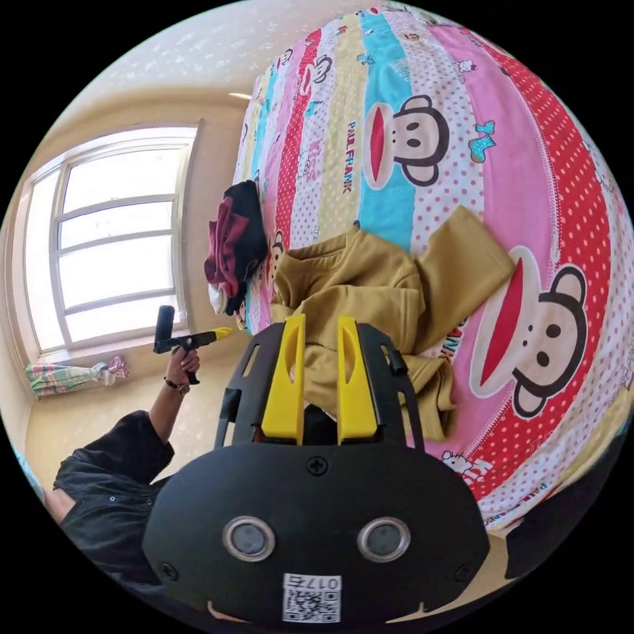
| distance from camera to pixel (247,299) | 0.727 m |
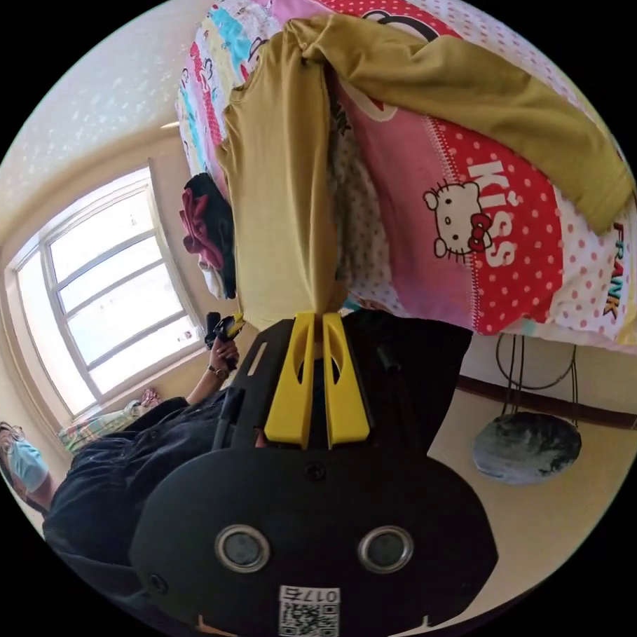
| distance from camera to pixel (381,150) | 0.162 m |
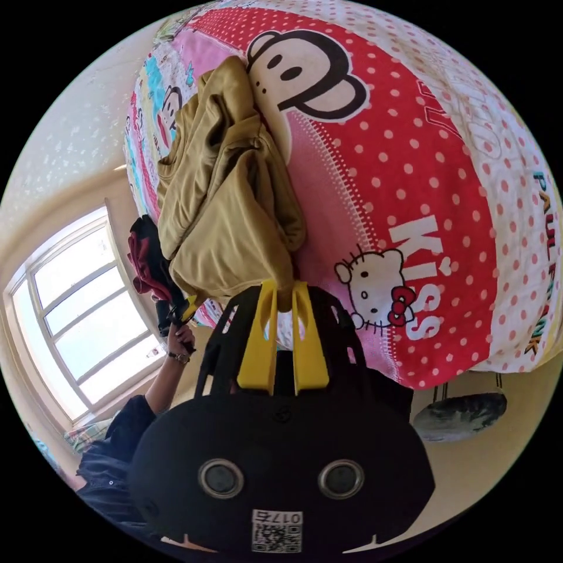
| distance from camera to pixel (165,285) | 0.589 m |
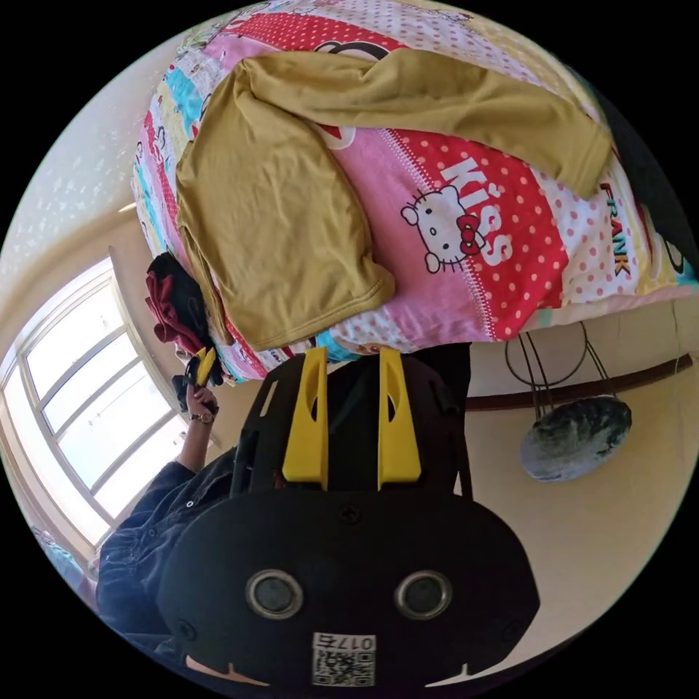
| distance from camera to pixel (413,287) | 0.195 m |
